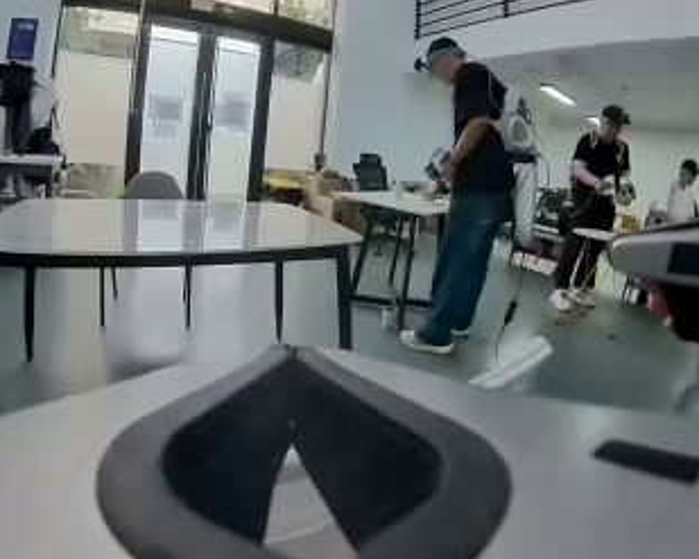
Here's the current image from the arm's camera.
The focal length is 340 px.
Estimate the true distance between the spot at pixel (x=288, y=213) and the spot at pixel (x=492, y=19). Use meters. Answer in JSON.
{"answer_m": 4.15}
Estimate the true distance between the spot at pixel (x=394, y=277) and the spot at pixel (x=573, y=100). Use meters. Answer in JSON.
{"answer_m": 4.35}
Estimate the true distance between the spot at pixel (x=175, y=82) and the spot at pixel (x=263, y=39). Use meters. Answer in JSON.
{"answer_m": 1.33}
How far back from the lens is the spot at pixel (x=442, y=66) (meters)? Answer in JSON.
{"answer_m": 1.68}
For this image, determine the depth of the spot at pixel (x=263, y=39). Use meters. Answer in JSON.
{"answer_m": 3.56}
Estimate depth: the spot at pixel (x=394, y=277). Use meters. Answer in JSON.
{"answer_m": 2.92}
